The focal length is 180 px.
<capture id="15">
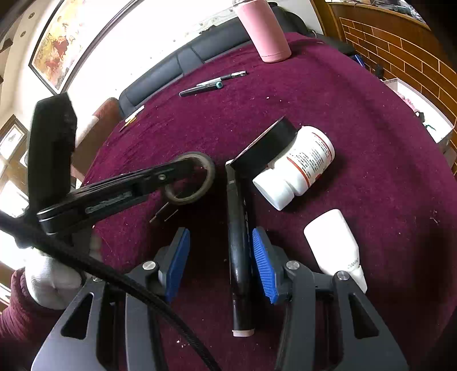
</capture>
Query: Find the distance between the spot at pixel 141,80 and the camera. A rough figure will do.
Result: That's 1274 mm.
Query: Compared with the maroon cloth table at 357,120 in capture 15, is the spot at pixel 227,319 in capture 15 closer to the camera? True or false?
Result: True
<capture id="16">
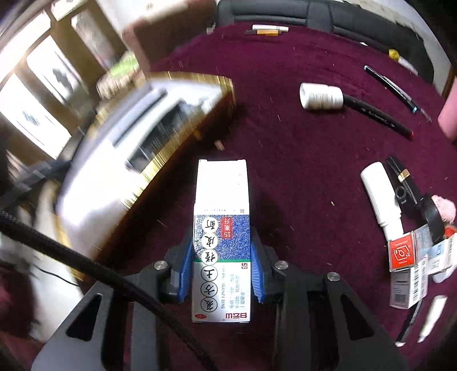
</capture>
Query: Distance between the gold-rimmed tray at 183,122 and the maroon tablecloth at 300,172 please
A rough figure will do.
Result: They're about 154 mm apart.
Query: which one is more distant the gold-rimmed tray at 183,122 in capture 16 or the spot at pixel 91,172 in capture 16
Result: Looks like the spot at pixel 91,172 in capture 16.
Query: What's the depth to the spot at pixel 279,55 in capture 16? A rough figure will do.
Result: Looks like 285 mm.
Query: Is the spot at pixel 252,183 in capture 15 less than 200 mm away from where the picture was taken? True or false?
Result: True
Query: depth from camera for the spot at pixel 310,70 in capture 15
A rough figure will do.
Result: About 202 mm.
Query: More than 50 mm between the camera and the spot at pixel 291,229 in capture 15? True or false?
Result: True
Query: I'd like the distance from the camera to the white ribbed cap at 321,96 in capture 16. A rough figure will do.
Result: Depth: 182 mm.
